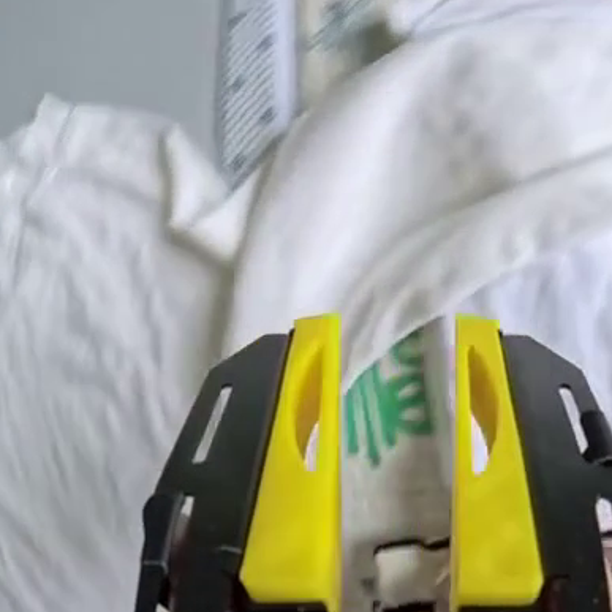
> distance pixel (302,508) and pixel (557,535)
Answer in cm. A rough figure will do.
4 cm
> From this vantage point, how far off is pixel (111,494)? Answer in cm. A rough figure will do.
34 cm
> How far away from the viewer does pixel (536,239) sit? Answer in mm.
210 mm
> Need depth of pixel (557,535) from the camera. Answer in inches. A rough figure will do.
2 in
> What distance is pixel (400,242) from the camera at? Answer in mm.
261 mm
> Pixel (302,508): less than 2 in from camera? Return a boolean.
false
